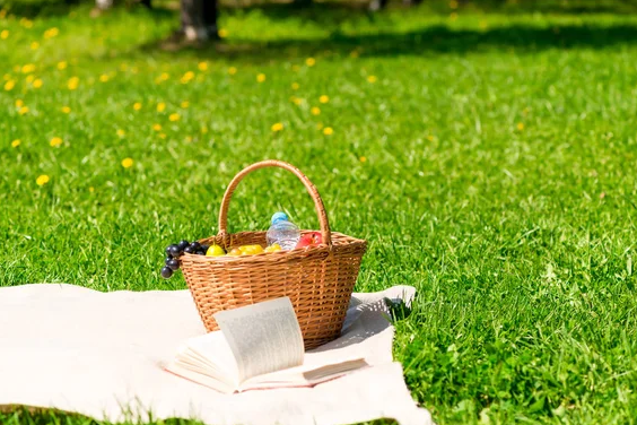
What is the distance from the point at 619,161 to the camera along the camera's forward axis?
6543 mm

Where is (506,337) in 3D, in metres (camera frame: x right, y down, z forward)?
(0.66, 0.44, 3.48)

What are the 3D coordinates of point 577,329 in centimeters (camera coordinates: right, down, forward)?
(92, 41, 349)

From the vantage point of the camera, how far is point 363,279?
14.5 ft

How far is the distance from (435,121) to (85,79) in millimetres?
4466

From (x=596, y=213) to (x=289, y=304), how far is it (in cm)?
264

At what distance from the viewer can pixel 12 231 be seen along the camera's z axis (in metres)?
5.20

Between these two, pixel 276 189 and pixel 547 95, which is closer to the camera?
pixel 276 189

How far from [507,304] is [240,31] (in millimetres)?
11067

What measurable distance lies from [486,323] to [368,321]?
0.47 meters

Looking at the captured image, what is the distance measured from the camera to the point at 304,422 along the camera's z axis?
2918 mm

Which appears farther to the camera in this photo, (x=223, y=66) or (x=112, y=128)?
(x=223, y=66)

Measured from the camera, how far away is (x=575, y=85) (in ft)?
30.7

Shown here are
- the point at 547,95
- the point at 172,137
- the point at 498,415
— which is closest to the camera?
the point at 498,415

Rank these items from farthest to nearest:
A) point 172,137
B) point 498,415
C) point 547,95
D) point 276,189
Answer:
1. point 547,95
2. point 172,137
3. point 276,189
4. point 498,415

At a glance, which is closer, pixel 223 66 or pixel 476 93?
pixel 476 93

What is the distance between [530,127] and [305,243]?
14.6 ft

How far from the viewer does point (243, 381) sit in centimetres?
320

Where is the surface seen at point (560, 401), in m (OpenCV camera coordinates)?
(0.75, 0.58, 3.03)

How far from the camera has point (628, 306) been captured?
12.6 ft

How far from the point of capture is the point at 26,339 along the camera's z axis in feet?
11.9

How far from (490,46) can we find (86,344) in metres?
10.1

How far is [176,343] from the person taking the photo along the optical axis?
3.66 m
